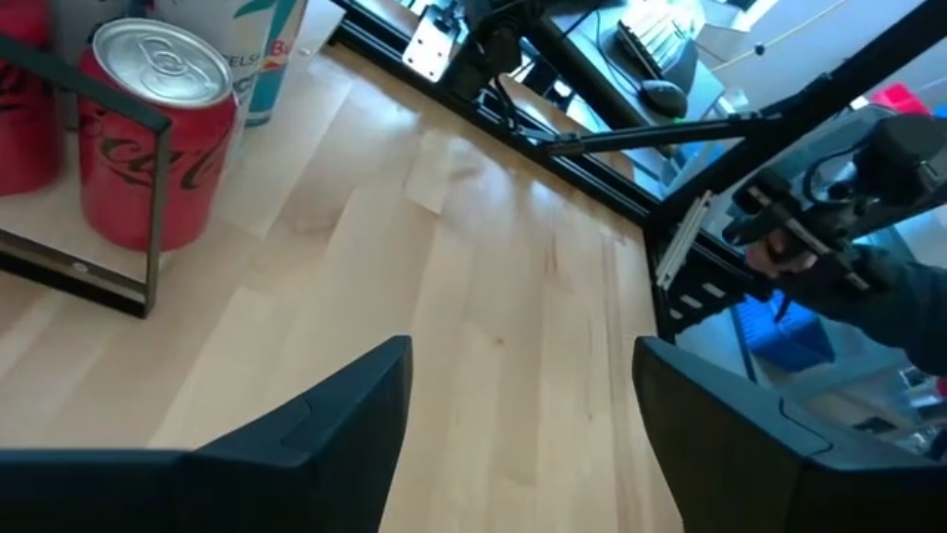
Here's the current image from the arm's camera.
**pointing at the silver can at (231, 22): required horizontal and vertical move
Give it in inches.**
Left 5.5 inches / up 3.7 inches

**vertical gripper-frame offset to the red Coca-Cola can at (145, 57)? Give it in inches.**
Up 2.9 inches

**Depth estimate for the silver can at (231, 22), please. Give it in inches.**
9.8 inches

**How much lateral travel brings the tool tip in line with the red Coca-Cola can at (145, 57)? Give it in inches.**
Left 6.3 inches

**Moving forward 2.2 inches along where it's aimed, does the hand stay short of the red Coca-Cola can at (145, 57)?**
Yes

